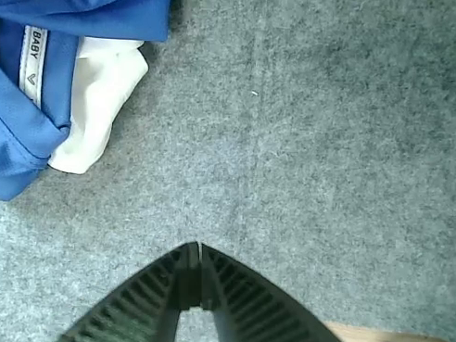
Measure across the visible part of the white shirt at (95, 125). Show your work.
True span ≈ 7.6 cm
Opposite edges: (82, 173), (119, 40)
Span in pixels = √((119 - 82)² + (173 - 40)²) = 138 px
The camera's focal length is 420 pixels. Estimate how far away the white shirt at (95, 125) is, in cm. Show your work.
Distance = focal length × true span / span in pixels = 420 × 7.6 / 138 = 23.1 cm
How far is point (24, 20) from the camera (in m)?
0.191
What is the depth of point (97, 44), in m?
0.216
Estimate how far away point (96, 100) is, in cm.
22.2
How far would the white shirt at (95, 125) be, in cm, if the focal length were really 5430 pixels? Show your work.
Distance = focal length × true span / span in pixels = 5430 × 7.6 / 138 = 299.0 cm
